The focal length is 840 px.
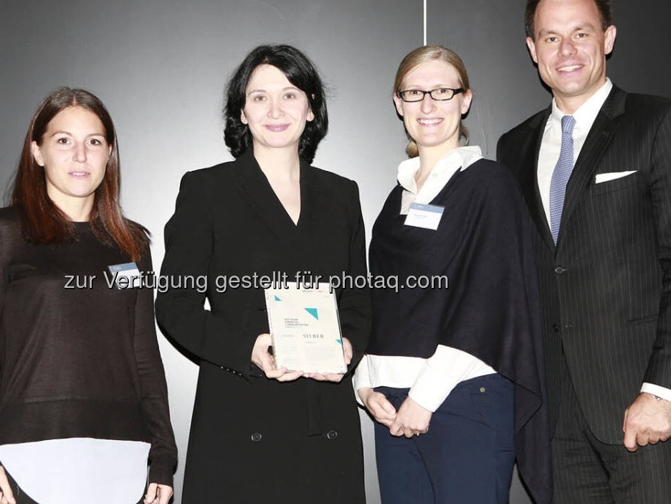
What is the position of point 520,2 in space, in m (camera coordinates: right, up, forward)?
(0.78, 1.06, 3.63)

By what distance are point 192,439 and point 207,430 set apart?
0.27 feet

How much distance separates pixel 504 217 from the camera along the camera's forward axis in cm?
272

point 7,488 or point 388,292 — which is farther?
point 388,292

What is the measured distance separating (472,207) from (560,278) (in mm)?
423

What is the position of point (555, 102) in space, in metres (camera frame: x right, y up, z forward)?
(0.82, 0.56, 3.20)

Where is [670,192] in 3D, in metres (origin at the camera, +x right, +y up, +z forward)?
(1.07, 0.19, 2.80)

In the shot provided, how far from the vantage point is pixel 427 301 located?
269 centimetres

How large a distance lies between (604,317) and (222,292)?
1.25m

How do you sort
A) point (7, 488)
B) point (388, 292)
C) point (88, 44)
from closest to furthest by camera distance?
point (7, 488) → point (388, 292) → point (88, 44)

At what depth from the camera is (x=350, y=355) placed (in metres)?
2.62

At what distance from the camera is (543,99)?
3647 mm

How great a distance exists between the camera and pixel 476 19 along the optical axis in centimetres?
360

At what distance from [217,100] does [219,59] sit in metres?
0.17

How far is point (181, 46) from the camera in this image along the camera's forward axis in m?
3.49

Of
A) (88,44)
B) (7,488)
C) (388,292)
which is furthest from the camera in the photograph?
(88,44)

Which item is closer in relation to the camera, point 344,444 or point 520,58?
point 344,444

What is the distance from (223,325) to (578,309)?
3.85 feet

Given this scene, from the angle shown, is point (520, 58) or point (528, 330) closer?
point (528, 330)

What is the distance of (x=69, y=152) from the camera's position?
8.67 feet

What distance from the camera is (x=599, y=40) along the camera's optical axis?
310 centimetres

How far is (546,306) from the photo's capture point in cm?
293

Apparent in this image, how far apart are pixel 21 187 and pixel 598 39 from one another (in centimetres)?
208
